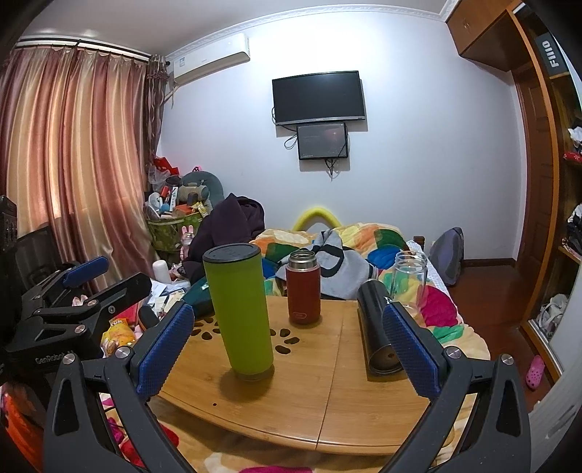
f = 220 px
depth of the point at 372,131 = 158.2 centimeters
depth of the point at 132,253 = 167.0 centimeters
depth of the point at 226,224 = 115.2 centimeters
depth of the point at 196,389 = 24.4 centimeters
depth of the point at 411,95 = 136.6 centimeters
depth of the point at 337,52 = 139.5 centimeters
